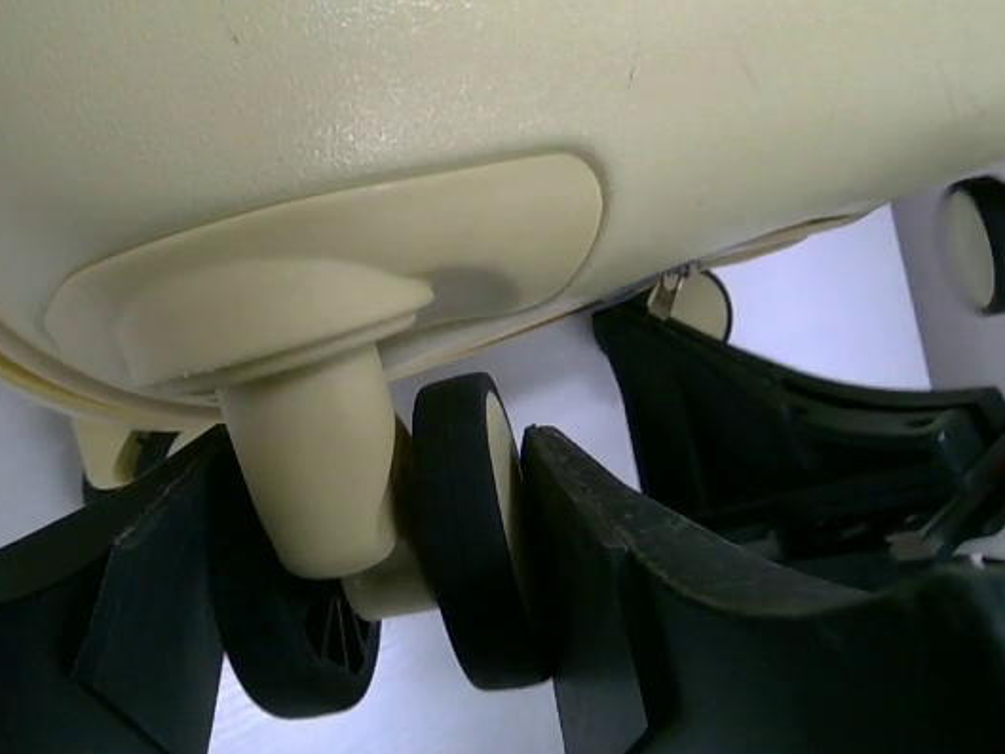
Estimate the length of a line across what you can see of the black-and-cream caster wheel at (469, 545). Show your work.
Real size ≈ 5.0 cm
Endpoints: (444, 380), (491, 690)
Size in pixels = sqrt((491 - 444)^2 + (690 - 380)^2) = 314 px
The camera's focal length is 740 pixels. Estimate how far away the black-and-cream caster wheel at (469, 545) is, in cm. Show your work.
Distance = focal length * real size / size in pixels = 740 * 5.0 / 314 = 11.8 cm
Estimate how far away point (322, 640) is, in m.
0.122
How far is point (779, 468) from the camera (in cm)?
22.1
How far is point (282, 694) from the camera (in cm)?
11.7
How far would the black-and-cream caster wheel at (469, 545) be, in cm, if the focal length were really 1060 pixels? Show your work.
Distance = focal length * real size / size in pixels = 1060 * 5.0 / 314 = 16.9 cm
